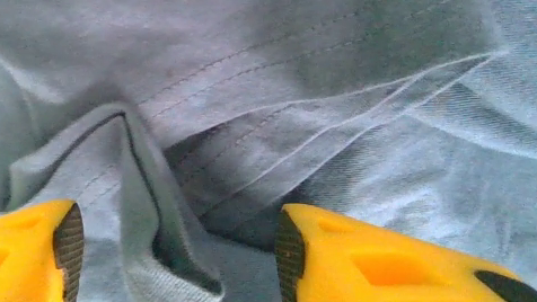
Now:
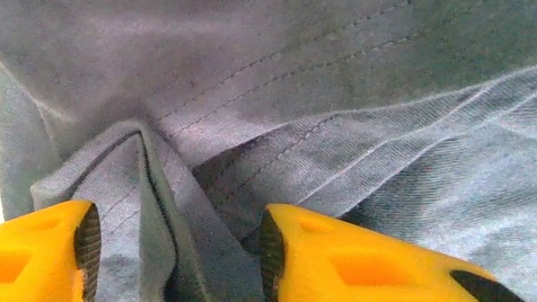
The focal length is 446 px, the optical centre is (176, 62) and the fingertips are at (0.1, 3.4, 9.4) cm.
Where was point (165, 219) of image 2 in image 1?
[149, 188]
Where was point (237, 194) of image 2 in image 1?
[198, 176]
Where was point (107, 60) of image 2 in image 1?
[94, 48]
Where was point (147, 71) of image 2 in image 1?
[130, 61]
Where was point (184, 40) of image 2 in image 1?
[165, 35]
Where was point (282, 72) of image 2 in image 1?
[247, 68]
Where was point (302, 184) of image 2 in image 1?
[256, 165]
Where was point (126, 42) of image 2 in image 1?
[113, 33]
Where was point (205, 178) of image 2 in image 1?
[171, 161]
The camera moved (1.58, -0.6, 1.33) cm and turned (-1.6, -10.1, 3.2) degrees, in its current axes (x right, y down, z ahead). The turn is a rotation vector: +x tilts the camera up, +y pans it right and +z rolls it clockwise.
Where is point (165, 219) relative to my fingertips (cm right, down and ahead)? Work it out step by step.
Match in image 1: (149, 188)
Lens distortion: small
With the camera's turn undone = (149, 188) rotated by (1.6, 10.1, -3.2) degrees = (235, 174)
Shift in x = 235 - 165 = 70 px
Pixels from centre = 235 - 176 = 59 px
Depth = (focal length * move right - pixels from centre * move ahead) / shift = (446 * 1.58 - 59 * 1.33) / 70 = (704.68 - 78.47) / 70 = 626.21 / 70 = 8.9 cm
Right of the camera = (x - centre x) * depth / focal length = (165 - 176) * 8.9 / 446 = -0.2 cm
Down from the camera = (y - centre y) * depth / focal length = (219 - 62) * 8.9 / 446 = 3.1 cm
Offset = (right, down, depth) - fingertips = (-0.2, 3.1, 8.9) - (0.1, 3.4, 9.4) = (-0.3, -0.3, -0.5) cm
Between the fingers? yes
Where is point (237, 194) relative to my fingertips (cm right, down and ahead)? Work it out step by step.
Match in image 1: (198, 176)
Lens distortion: small
With the camera's turn undone = (198, 176) rotated by (1.6, 10.1, -3.2) degrees = (284, 162)
Shift in x = 284 - 237 = 47 px
Pixels from centre = 284 - 176 = 108 px
Depth = (focal length * move right - pixels from centre * move ahead) / shift = (446 * 1.58 - 108 * 1.33) / 47 = (704.68 - 143.64) / 47 = 561.04 / 47 = 11.9 cm
Right of the camera = (x - centre x) * depth / focal length = (237 - 176) * 11.9 / 446 = 1.6 cm
Down from the camera = (y - centre y) * depth / focal length = (194 - 62) * 11.9 / 446 = 3.5 cm
Offset = (right, down, depth) - fingertips = (1.6, 3.5, 11.9) - (0.1, 3.4, 9.4) = (1.5, 0.1, 2.5) cm
Between the fingers? no
